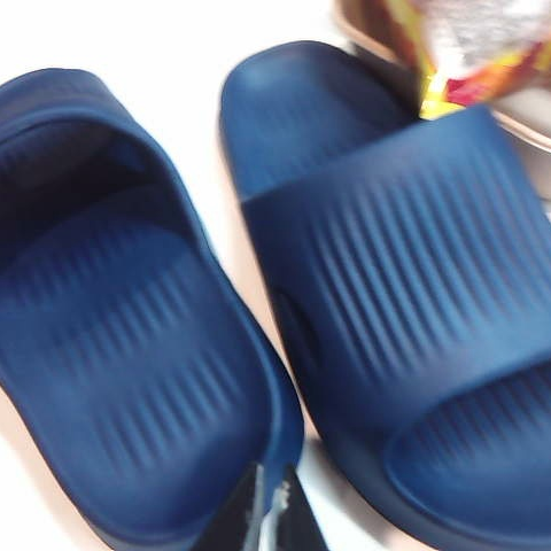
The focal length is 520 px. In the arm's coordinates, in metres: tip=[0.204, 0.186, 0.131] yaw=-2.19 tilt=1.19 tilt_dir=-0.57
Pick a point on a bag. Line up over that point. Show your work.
Bag: at (495, 35)
Where the gripper would land: below the image
Gap right in the image ≈ 0.068 m
Gap up in the image ≈ 0.153 m
Image right, in the arm's axes = (cos(yaw), sin(yaw)) = (cos(-2.19), sin(-2.19)) = (-0.580, -0.814)
Image up, in the arm's axes = (-sin(yaw), cos(yaw)) = (0.814, -0.580)
Move = gap right × image right + gap up × image up = 0.068 × (-0.580, -0.814) + 0.153 × (0.814, -0.580) = (0.085, -0.144) m
Target = tip + move = (0.204, 0.186) + (0.085, -0.144) = (0.289, 0.042) m
Length of the move = √(0.085² + (-0.144)²) = 0.167 m
Lined up before moving (within 0.02 m)? 0.167 ≥ 0.02, so no
